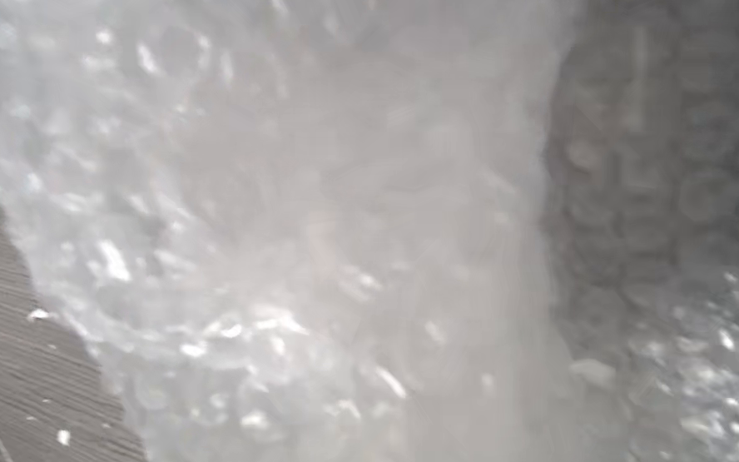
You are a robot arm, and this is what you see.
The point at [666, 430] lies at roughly 12.3 centimeters from the camera.
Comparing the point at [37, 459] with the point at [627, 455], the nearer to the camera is the point at [627, 455].
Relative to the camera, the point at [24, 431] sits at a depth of 25.6 centimeters.
